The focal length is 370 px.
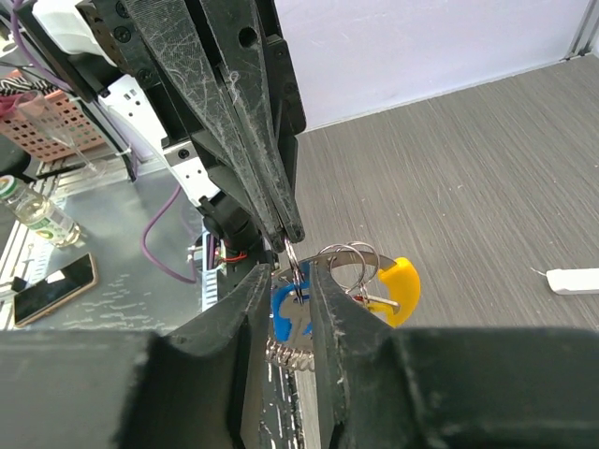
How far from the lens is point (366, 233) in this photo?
61.9 cm

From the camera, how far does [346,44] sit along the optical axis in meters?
0.719

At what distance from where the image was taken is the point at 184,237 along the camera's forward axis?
701 millimetres

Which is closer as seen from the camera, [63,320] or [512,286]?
[512,286]

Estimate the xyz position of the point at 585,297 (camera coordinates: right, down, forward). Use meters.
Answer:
(0.390, 0.093, 0.487)

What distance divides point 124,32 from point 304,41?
0.627m

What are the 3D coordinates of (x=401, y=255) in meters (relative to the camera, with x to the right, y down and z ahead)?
(0.169, 0.043, 0.582)

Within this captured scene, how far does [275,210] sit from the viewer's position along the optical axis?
145 millimetres

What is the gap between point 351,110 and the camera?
844 mm

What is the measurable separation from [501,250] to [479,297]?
0.088 m

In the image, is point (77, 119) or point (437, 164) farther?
point (77, 119)

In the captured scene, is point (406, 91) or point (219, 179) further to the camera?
point (406, 91)

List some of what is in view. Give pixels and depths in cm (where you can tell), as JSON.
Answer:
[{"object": "blue key", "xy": [280, 325]}, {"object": "thin wire ring", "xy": [293, 258]}, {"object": "phone", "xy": [51, 285], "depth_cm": 68.7}]

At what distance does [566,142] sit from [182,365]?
78.2 centimetres

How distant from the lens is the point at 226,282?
62.0 centimetres

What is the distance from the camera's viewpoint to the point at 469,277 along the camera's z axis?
53.8 centimetres

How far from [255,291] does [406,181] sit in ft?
1.968

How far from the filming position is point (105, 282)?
0.682m
